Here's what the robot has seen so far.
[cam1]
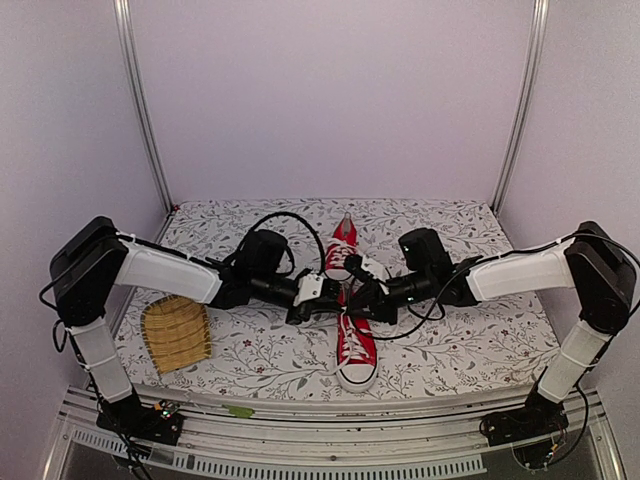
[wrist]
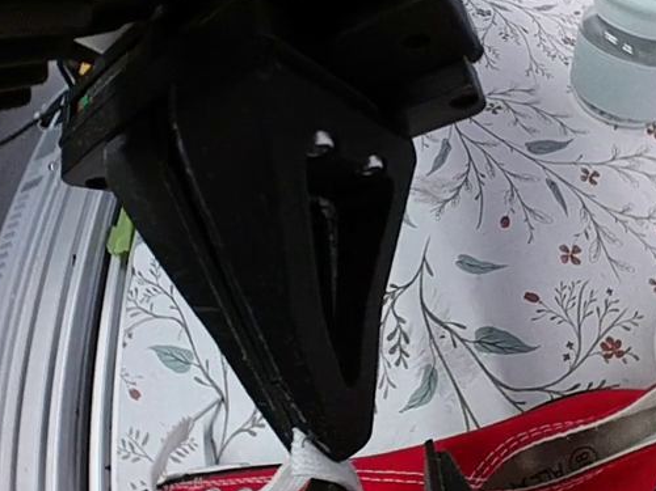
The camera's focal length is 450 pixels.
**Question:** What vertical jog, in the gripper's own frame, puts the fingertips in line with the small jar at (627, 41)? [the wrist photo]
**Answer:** Up 4.0 in.

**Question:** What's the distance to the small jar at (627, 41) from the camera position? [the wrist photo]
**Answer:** Approx. 9.1 in.

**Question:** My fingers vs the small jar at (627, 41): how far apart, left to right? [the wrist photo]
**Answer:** Right 6.1 in.

